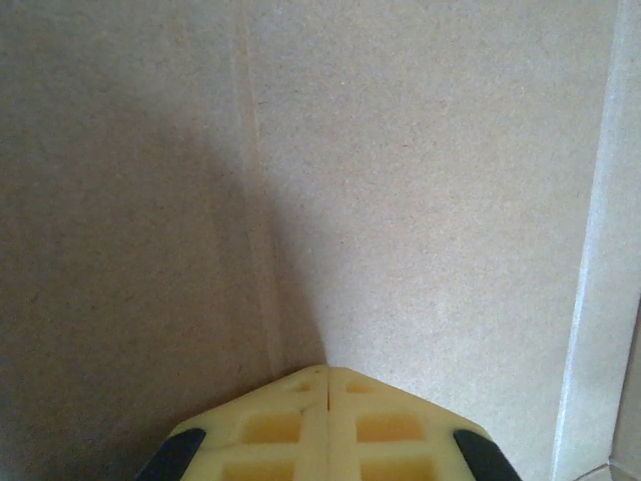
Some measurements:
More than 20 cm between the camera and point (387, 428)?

no

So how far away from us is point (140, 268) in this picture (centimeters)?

7 cm

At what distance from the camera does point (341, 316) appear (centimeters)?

10 cm

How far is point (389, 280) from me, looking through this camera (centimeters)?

10 cm

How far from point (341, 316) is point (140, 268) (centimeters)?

5 cm

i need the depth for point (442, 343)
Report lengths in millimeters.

114 mm

